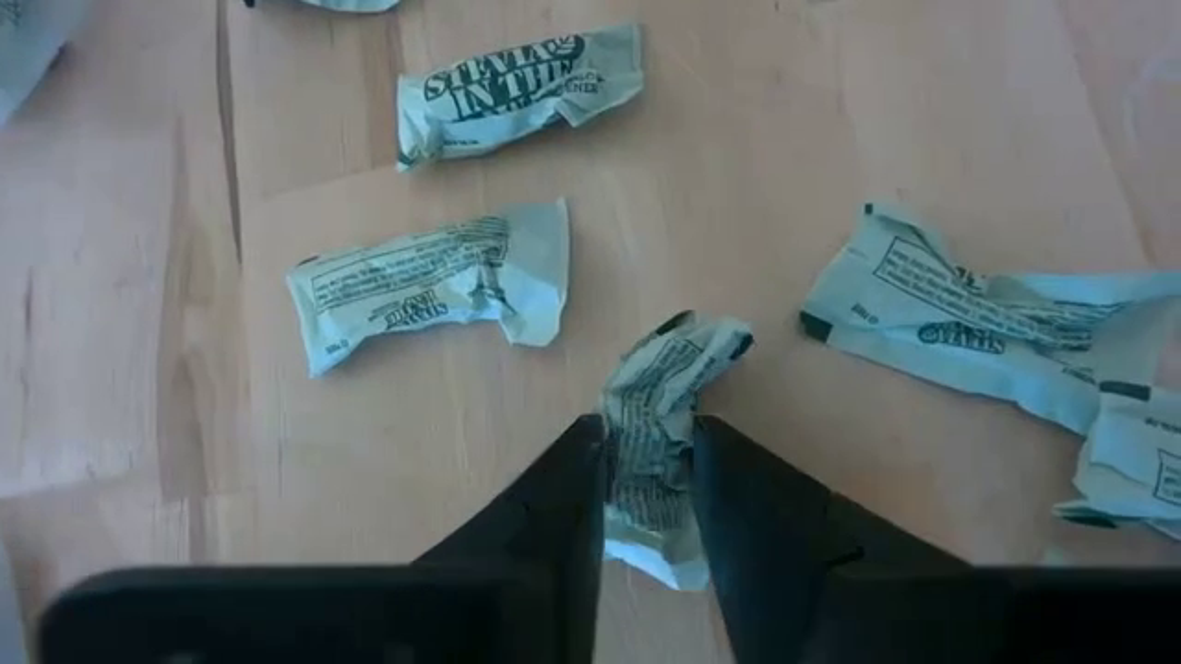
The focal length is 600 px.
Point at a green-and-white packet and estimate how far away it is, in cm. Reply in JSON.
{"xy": [547, 82], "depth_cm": 11.6}
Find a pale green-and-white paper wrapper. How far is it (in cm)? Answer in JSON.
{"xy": [683, 356], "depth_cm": 10.0}
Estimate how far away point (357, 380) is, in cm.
12.3
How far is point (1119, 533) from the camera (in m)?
0.10
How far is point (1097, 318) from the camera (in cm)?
9.6
